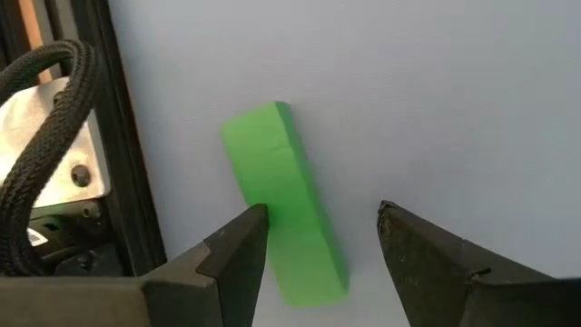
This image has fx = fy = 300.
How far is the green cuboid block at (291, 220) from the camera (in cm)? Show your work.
Actual span ≈ 7.5 cm
Edges: (251, 110), (322, 304)
Span in the image = √((322 - 251)² + (304 - 110)²) = 207 px
Distance = focal length × actual span / span in the image = 300 × 7.5 / 207 = 10.9 cm
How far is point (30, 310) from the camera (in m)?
0.036
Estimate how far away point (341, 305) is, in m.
0.114
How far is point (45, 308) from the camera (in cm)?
3.5
